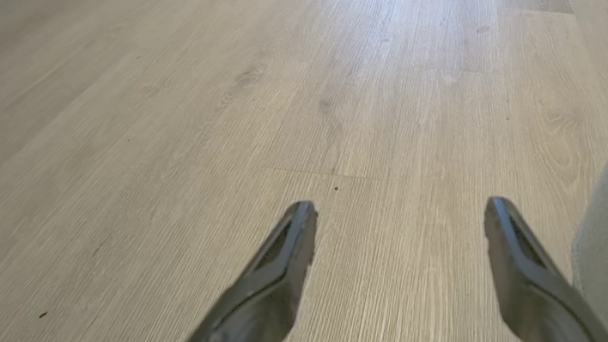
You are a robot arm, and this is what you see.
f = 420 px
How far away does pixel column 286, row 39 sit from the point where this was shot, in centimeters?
Roughly 92.2 centimeters.
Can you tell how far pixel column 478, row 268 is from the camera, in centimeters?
Approximately 48.4 centimeters.
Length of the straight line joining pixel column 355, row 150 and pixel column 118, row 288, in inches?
About 13.5 inches apart.
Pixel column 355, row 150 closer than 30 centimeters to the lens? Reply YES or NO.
NO
